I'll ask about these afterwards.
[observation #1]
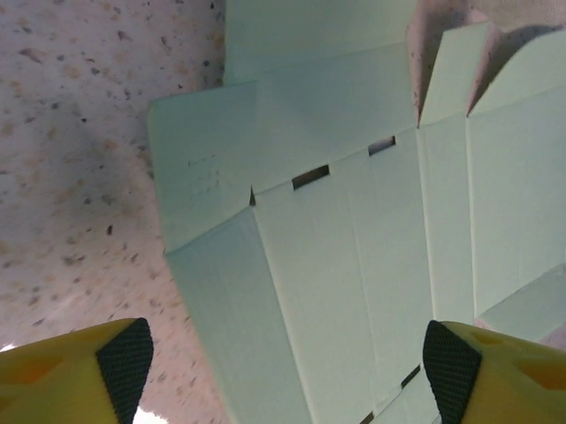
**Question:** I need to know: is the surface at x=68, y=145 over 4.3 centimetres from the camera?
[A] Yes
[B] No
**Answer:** A

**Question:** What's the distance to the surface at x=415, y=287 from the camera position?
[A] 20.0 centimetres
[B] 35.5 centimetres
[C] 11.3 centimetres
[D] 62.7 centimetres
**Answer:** A

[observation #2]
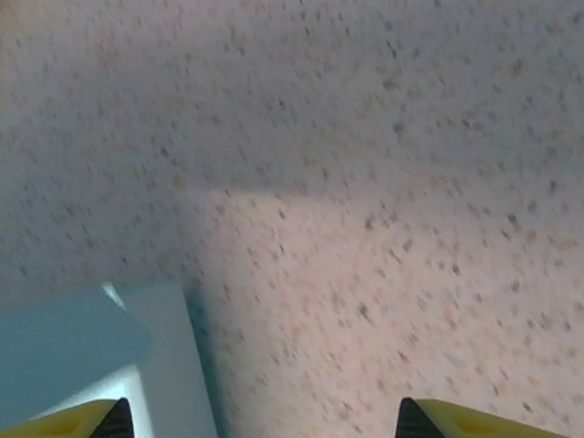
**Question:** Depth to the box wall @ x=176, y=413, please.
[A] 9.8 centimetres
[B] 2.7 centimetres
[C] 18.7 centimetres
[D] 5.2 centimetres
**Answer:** C

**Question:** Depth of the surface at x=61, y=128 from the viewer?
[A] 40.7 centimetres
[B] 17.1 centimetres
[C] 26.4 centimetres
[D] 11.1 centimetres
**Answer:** C

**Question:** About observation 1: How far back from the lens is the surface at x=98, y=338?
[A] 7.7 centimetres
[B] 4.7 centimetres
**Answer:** A

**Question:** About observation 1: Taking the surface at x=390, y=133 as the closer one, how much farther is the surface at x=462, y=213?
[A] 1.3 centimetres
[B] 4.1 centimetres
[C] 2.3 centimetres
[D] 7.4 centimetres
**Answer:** B

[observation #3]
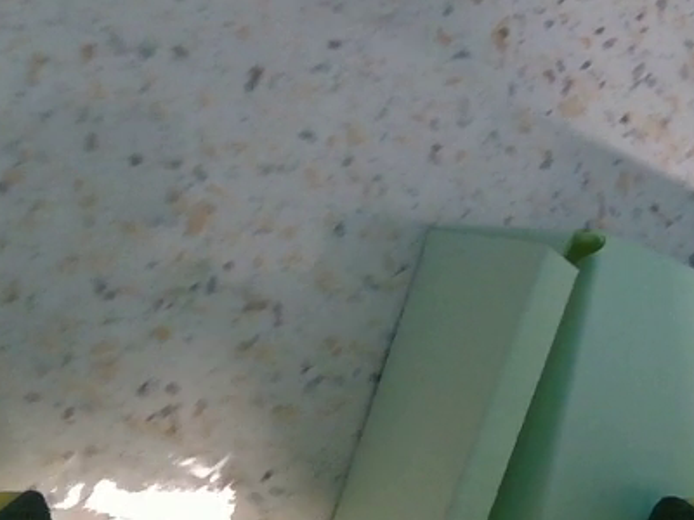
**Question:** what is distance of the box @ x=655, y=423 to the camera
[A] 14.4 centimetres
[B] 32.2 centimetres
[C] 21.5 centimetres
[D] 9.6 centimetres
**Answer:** D

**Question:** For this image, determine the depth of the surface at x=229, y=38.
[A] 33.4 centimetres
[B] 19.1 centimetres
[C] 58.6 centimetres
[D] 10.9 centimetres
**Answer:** D

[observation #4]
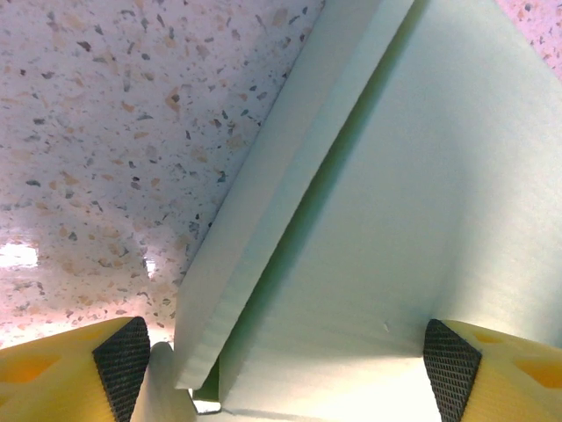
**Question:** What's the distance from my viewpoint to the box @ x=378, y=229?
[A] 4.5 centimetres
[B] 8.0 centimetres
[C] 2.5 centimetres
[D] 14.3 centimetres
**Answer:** B

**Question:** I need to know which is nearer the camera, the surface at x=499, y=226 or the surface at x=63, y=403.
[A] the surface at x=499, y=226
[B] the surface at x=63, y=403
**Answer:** B

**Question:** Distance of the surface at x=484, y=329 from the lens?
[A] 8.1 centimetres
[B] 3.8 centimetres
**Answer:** A

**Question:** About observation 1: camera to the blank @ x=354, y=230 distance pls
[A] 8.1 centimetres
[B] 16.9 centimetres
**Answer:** B

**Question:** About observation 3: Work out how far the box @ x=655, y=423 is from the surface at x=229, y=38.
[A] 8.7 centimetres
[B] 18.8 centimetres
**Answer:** A

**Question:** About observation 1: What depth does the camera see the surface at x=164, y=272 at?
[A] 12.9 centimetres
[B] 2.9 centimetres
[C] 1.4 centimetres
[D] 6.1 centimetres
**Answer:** A

